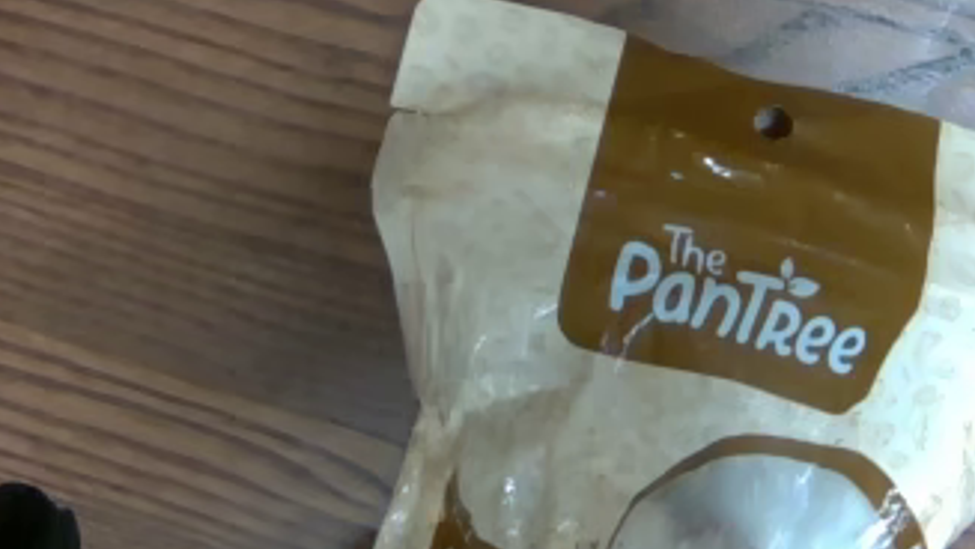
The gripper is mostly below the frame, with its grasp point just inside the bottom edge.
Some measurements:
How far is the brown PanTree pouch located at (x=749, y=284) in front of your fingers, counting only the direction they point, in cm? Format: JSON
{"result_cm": 8.6}

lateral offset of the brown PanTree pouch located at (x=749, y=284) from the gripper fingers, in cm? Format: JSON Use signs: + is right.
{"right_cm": 4.3}

